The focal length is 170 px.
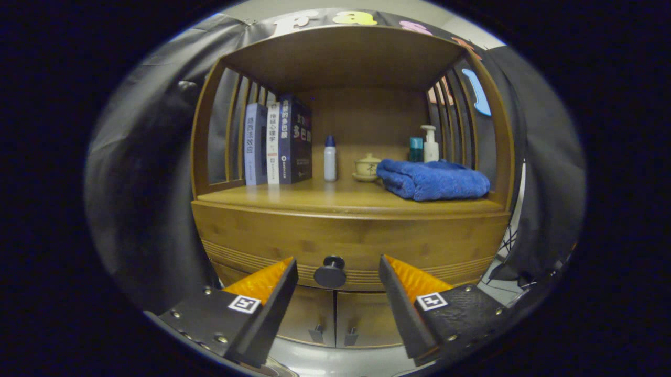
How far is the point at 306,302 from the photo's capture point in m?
0.239

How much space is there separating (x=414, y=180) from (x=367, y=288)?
0.626 ft

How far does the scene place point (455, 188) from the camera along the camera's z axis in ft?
0.687

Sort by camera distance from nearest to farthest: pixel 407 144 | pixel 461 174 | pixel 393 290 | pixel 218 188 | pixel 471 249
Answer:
pixel 393 290 < pixel 471 249 < pixel 461 174 < pixel 218 188 < pixel 407 144

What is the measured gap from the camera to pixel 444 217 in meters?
0.184

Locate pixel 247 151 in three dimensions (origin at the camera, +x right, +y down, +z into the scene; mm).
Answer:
(-230, -127, 376)

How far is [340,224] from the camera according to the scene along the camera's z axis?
0.653 ft

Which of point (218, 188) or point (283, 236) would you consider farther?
point (218, 188)

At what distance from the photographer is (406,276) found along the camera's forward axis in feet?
0.342

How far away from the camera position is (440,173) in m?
0.217

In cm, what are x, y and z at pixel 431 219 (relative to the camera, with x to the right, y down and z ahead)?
(11.1, 3.3, 18.4)

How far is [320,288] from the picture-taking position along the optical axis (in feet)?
0.743

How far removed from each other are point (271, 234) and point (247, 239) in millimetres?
50

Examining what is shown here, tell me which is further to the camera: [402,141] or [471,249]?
[402,141]

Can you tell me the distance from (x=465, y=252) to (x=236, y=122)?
57.5 cm

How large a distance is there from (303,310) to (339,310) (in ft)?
0.235

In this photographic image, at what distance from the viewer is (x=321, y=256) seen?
21.2 cm
